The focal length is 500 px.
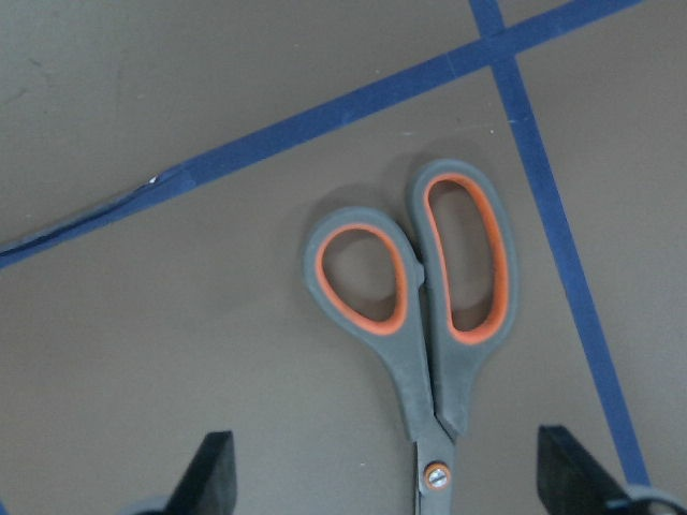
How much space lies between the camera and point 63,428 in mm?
184

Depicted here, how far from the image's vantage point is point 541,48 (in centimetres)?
18.4

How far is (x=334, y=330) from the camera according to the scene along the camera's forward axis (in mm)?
190

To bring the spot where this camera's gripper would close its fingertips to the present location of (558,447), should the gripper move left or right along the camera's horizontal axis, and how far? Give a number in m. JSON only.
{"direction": "right", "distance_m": 0.044}

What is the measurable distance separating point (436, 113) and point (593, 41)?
0.215 ft

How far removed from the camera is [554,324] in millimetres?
200

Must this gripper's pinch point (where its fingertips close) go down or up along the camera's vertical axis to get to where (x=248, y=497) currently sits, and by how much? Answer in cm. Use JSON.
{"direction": "down", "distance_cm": 3.5}

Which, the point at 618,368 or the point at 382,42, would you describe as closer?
the point at 382,42

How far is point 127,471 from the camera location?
0.19 metres

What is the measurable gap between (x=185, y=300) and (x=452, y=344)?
100 mm

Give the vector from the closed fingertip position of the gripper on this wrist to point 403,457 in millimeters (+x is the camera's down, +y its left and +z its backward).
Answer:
(22, -11, -39)

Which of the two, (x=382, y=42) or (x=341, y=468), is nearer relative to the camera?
(x=382, y=42)

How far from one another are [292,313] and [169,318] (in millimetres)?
45

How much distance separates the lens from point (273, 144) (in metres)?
0.18

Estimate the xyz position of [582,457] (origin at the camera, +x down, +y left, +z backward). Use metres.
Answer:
(0.050, -0.060, -0.125)

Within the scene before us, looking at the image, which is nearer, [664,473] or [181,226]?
[181,226]

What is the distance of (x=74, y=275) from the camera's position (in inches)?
6.96

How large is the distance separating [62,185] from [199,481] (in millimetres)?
115

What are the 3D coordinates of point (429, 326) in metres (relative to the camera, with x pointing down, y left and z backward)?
(0.025, -0.032, -0.187)

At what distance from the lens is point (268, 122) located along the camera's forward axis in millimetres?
177

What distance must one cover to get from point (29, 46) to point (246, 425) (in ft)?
0.50

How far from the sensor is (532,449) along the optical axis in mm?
206

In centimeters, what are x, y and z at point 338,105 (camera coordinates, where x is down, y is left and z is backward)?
(-5.5, 0.2, -17.9)

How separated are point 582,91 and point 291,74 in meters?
0.11

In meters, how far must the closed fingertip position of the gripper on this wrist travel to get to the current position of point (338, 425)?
0.04
